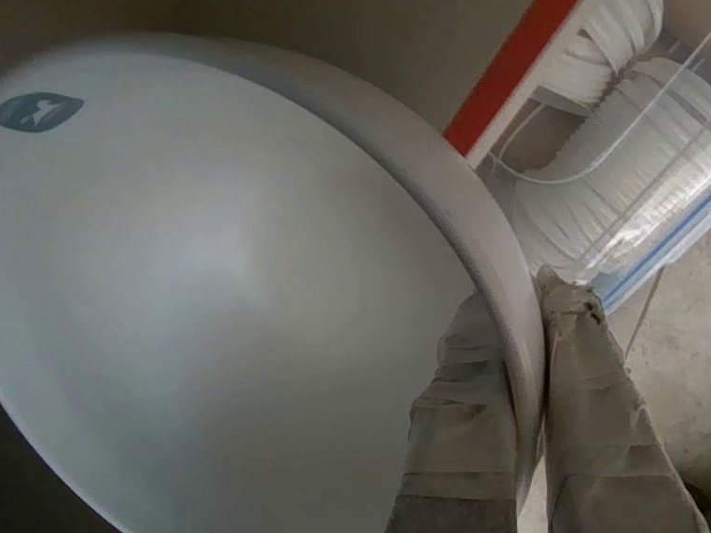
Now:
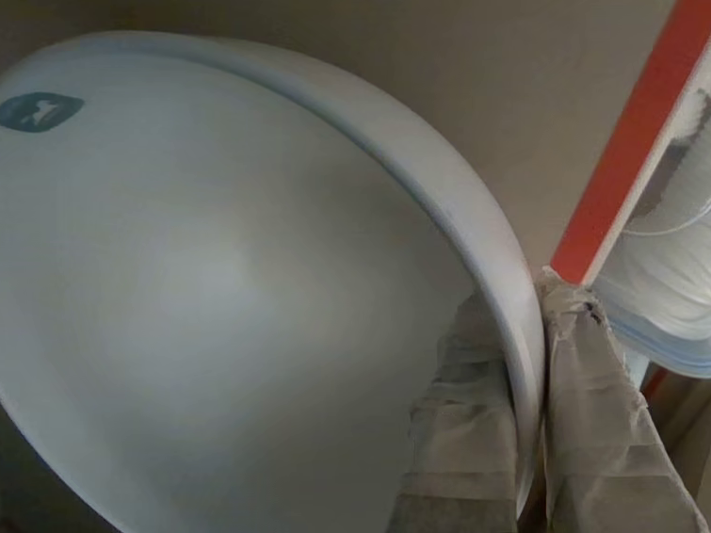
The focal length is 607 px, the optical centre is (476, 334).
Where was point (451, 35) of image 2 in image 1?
out of view
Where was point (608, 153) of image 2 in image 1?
[507, 47]
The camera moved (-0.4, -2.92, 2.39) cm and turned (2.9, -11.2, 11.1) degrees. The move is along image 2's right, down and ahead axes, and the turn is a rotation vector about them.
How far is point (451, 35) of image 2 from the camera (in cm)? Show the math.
In image 1: out of view, so can't triangulate
Depth ≈ 12.9 cm
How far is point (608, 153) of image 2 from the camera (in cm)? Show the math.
In image 1: (507, 47)
Lens distortion: small
Corrected for the turn = (507, 47) rotated by (-2.9, 11.2, -11.1) degrees = (572, 66)
Parallax in y = 66 - 153 = -87 px
Pixels from centre = 66 - 334 = -268 px
Depth = (focal length · move down - pixels from centre · move ahead) / parallax = (607 · (-2.92) - (-268) · 2.39) / (-87) = (-1772.44 - (-640.52)) / (-87) = -1131.92 / (-87) = 13.0 cm
